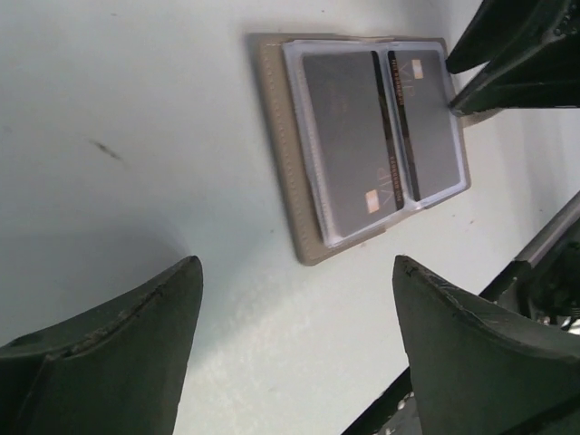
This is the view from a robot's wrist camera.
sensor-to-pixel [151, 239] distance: 145 millimetres
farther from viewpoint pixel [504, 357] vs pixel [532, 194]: pixel [532, 194]
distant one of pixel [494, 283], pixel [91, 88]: pixel [494, 283]
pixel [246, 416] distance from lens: 169 millimetres
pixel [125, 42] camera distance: 139 millimetres
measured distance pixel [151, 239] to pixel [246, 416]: 88 millimetres
